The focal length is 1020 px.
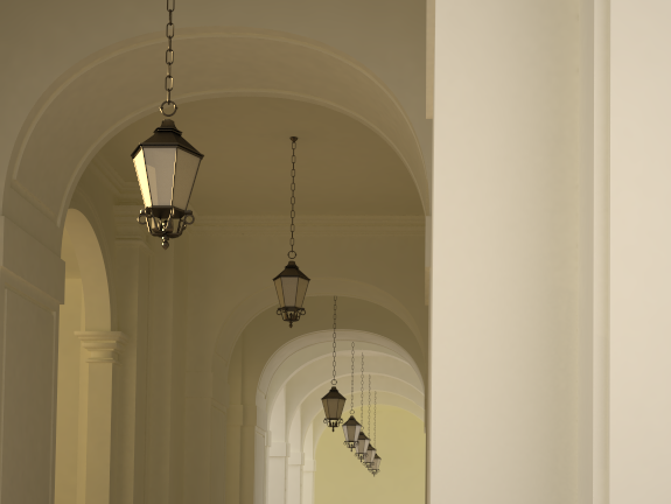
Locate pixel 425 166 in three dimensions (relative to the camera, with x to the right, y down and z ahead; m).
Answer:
(0.75, -0.69, 8.85)

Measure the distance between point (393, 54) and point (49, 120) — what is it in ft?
10.1

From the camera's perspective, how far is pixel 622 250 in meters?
3.53

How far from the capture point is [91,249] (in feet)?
49.2

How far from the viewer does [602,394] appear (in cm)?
344

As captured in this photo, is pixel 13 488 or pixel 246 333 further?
pixel 246 333

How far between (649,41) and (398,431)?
132ft

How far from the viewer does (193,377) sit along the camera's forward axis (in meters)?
17.2

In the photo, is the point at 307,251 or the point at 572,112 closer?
the point at 572,112

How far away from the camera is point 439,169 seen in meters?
4.08

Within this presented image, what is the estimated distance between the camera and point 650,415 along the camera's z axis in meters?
3.37

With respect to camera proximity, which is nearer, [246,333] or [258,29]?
[258,29]

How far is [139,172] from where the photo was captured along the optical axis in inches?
288

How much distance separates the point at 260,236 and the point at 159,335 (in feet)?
8.37

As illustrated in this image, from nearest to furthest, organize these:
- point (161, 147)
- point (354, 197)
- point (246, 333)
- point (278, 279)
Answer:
1. point (161, 147)
2. point (278, 279)
3. point (354, 197)
4. point (246, 333)

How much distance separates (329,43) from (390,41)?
51 centimetres

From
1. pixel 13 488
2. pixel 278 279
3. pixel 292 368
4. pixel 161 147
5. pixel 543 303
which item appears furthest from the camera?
pixel 292 368

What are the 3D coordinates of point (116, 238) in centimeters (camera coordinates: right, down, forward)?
(-330, -16, 1604)

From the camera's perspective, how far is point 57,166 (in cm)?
1006

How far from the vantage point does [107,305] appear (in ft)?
50.1

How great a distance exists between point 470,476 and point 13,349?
20.5 feet

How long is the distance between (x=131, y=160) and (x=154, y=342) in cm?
287

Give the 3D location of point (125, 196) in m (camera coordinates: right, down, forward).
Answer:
(-3.17, -0.79, 16.22)
